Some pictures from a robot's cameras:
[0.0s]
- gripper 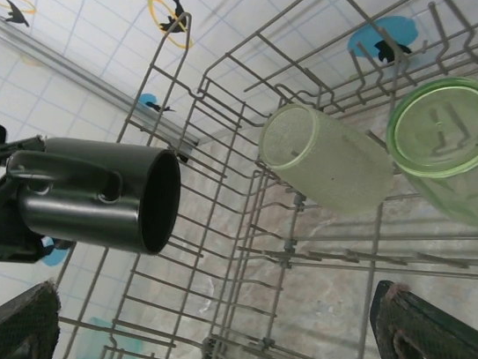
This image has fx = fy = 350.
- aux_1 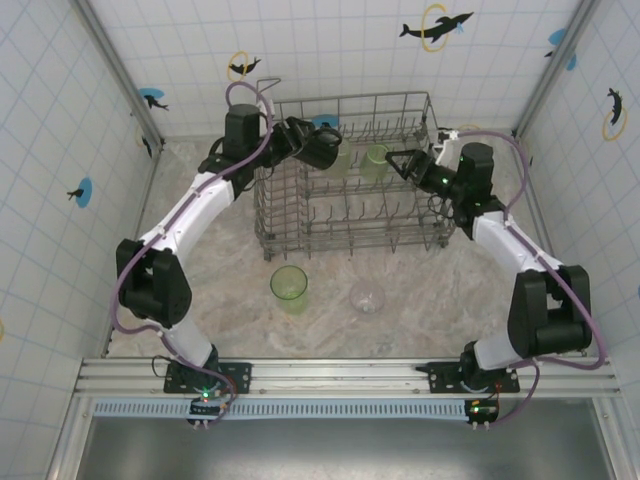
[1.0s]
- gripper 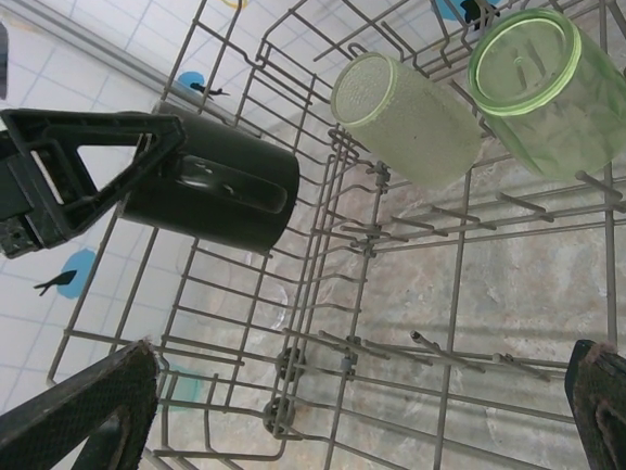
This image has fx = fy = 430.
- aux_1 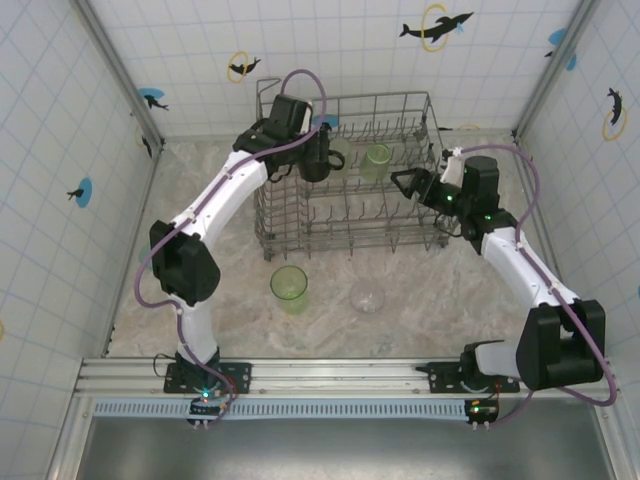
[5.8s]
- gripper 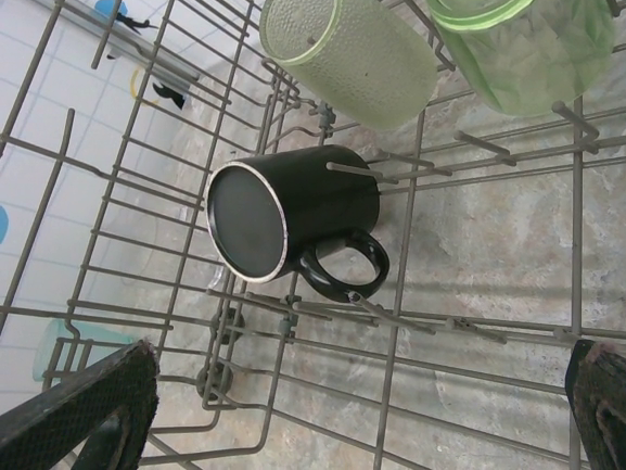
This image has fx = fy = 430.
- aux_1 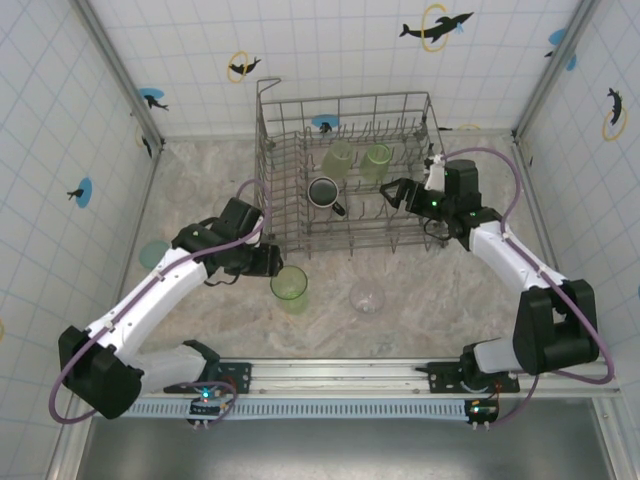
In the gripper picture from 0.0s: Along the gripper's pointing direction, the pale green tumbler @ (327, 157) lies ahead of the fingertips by 17.7 cm.
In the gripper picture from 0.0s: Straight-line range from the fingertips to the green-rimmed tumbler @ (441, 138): 18.6 cm.
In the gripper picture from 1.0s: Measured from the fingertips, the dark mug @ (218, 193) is 17.7 cm away.
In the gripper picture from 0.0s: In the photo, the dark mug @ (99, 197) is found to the left of the gripper.
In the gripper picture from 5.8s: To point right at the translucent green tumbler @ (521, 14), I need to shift 7.0 cm right and 6.9 cm up.
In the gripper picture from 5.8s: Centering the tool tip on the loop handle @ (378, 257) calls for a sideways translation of 1.4 cm right.
